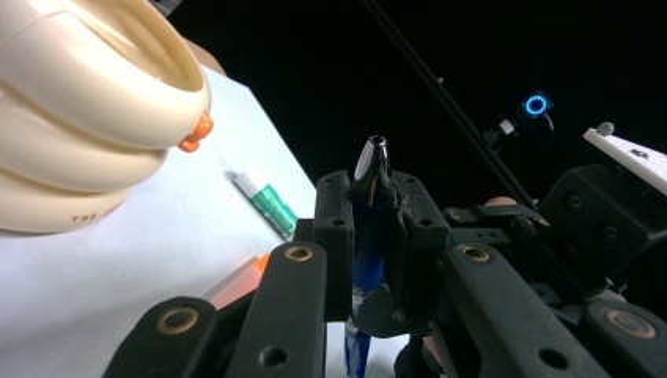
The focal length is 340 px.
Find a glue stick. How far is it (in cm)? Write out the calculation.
Location: (258, 189)
Opposite edges: (259, 210), (278, 194)
Size in pixels = sqrt((278 - 259)^2 + (210 - 194)^2) = 25 px
True size ≈ 2.6 cm
Distance = focal length * true size / size in pixels = 340 * 2.6 / 25 = 35.4 cm
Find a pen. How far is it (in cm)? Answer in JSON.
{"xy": [373, 191], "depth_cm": 9.0}
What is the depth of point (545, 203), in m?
0.174
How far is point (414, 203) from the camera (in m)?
0.087
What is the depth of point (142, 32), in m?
0.189
